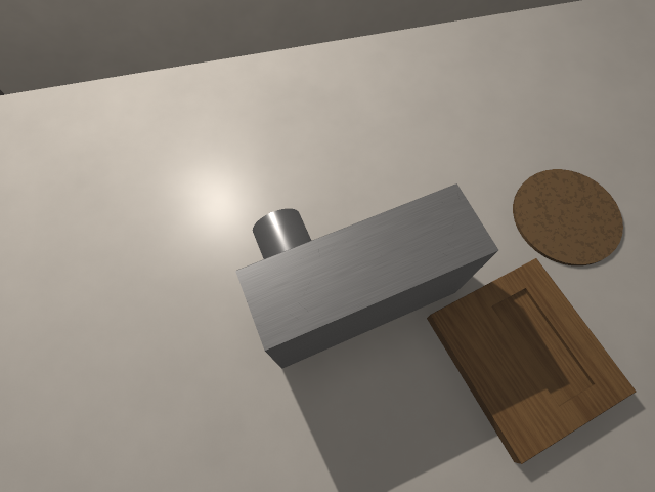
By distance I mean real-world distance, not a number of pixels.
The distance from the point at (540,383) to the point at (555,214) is 14.9 cm.
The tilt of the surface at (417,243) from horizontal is 0 deg.
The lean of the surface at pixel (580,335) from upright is 90 deg.
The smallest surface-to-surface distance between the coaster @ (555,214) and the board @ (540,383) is 1.3 cm.
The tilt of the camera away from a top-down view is 22 deg.
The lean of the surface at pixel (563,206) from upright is 90 deg.
